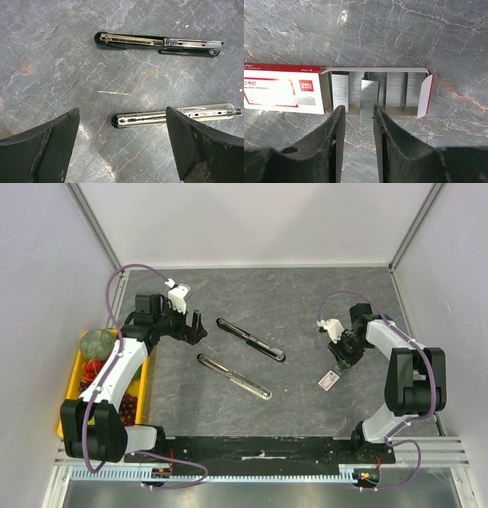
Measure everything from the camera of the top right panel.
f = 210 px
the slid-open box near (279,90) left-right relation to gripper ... left
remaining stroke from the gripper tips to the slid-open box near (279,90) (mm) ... 16
